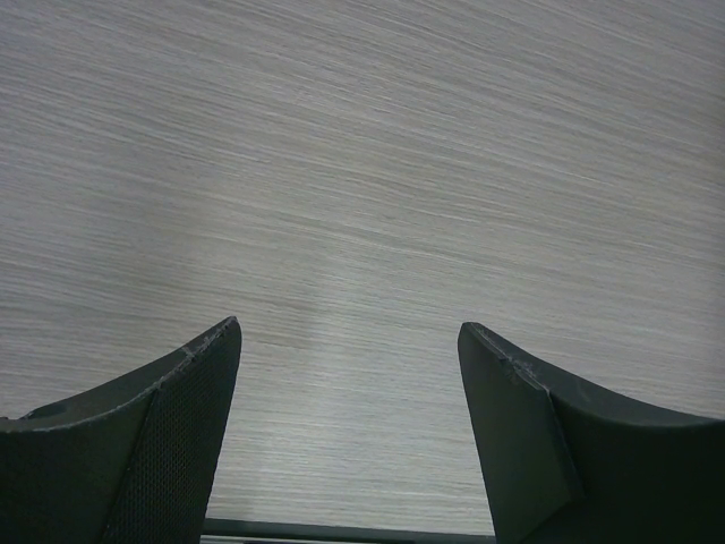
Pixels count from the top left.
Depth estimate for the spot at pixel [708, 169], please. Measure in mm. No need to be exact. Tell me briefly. Roughly 465 millimetres.
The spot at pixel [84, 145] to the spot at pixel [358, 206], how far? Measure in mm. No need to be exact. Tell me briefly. Roughly 204 millimetres in a straight line.
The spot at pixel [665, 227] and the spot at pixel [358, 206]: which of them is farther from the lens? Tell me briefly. Farther: the spot at pixel [665, 227]
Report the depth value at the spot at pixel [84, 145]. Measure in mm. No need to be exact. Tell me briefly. The camera is 313 millimetres from the spot at pixel [84, 145].
